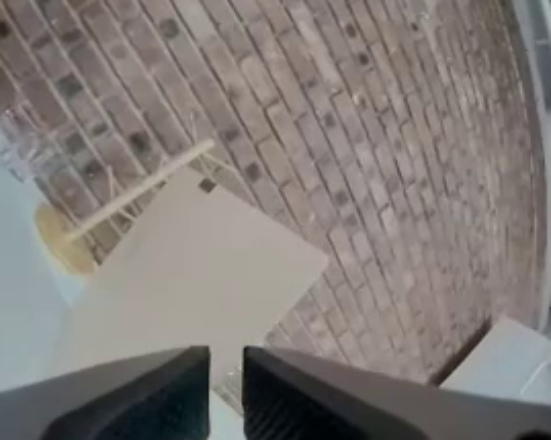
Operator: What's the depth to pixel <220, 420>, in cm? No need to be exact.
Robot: 69 centimetres
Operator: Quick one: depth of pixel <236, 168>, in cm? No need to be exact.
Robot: 69 centimetres
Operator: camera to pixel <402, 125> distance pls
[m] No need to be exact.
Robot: 0.87 metres
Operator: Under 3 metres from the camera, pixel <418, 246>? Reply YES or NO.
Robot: YES
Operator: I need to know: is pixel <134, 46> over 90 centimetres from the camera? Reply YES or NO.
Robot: NO
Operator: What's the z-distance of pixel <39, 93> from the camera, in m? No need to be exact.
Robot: 0.47 metres
